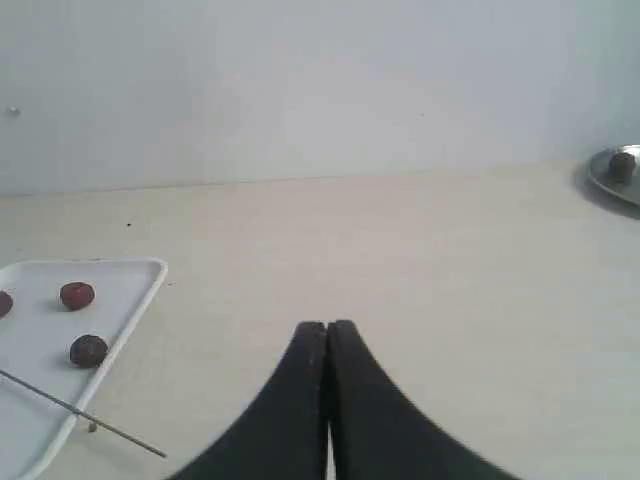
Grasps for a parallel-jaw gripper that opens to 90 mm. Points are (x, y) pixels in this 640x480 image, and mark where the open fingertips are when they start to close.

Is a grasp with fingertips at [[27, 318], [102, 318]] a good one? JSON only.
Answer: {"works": false, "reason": "misses"}

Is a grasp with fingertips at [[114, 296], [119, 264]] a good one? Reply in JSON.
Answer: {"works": false, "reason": "misses"}

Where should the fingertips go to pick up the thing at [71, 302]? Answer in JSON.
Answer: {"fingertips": [[51, 311], [106, 291]]}

